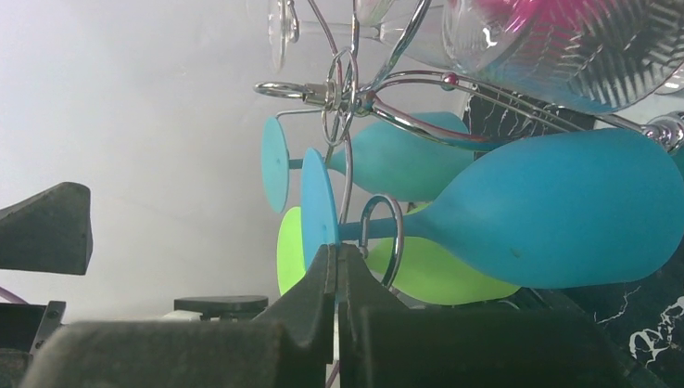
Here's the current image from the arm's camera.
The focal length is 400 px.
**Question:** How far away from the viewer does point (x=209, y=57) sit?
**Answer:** It's roughly 55.7 centimetres from the lens.

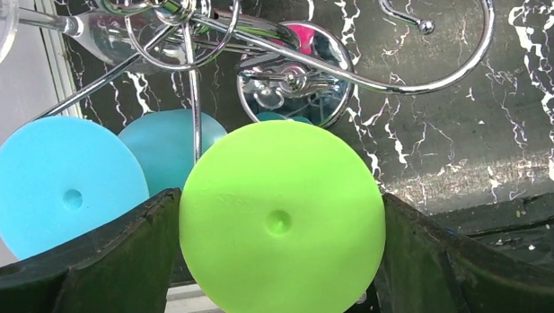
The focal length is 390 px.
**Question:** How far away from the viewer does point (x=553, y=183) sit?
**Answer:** It's roughly 43.5 centimetres from the lens.

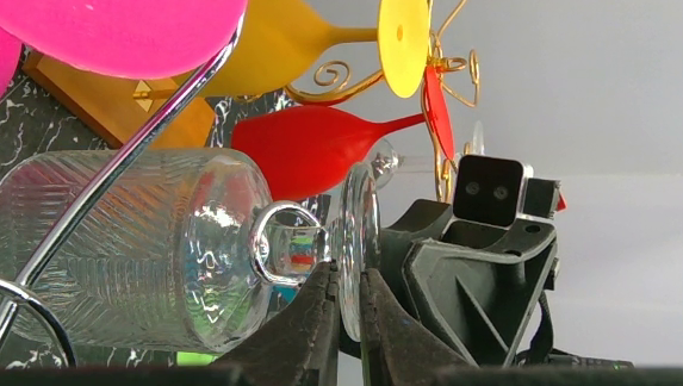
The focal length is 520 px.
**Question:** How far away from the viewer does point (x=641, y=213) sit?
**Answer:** It's roughly 84.0 centimetres from the lens.

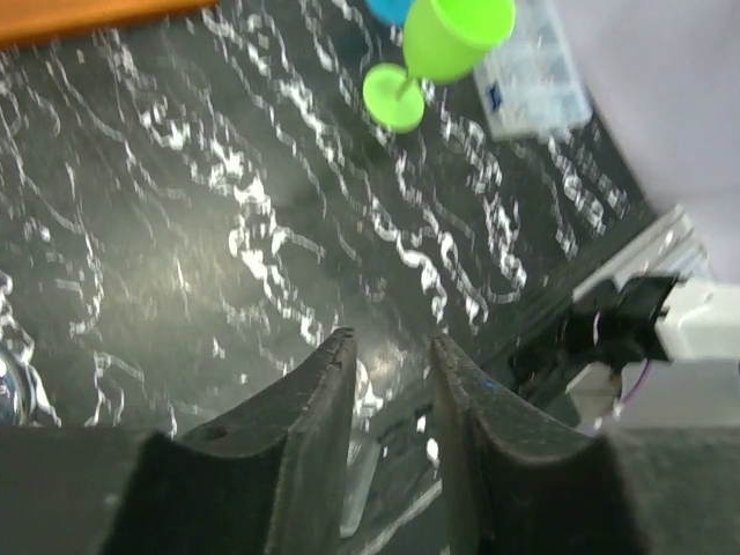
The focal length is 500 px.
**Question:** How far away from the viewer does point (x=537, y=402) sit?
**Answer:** It's roughly 55.2 centimetres from the lens.

